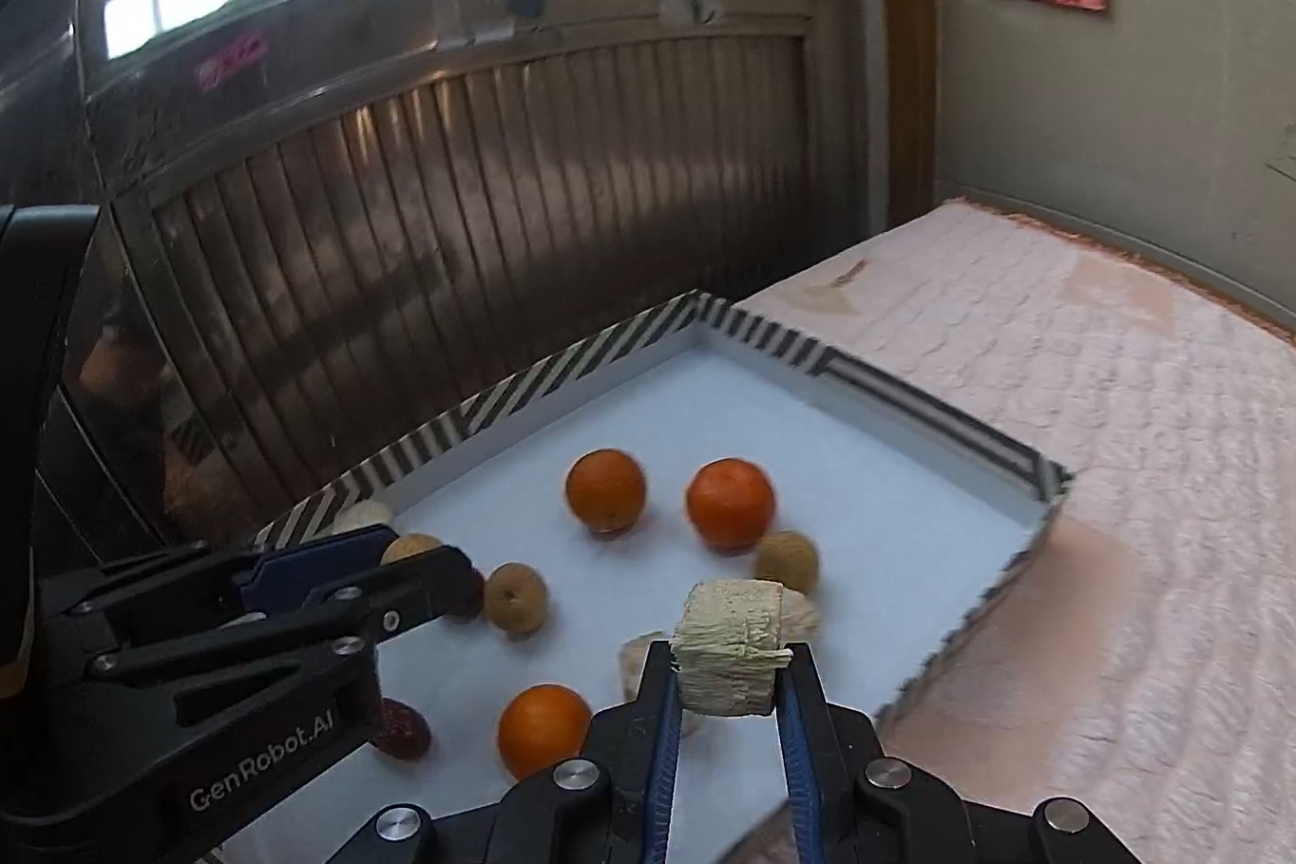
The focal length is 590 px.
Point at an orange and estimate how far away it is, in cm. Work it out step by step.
Position in the image: (731, 496)
Edges: (694, 526), (768, 480)
Size in the image = sqrt((768 - 694)^2 + (526 - 480)^2) = 87 px
Physical size: about 3.2 cm
Distance = focal length * physical size / size in the image = 590 * 3.2 / 87 = 21.7 cm
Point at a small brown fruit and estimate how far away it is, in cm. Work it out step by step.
Position in the image: (784, 557)
Edges: (756, 548), (819, 569)
Size in the image = sqrt((819 - 756)^2 + (569 - 548)^2) = 66 px
Physical size: about 2.2 cm
Distance = focal length * physical size / size in the image = 590 * 2.2 / 66 = 19.7 cm
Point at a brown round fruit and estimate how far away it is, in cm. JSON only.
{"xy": [514, 591], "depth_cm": 19.0}
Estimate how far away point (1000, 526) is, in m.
0.218
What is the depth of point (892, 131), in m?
0.590
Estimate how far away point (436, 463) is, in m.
0.255
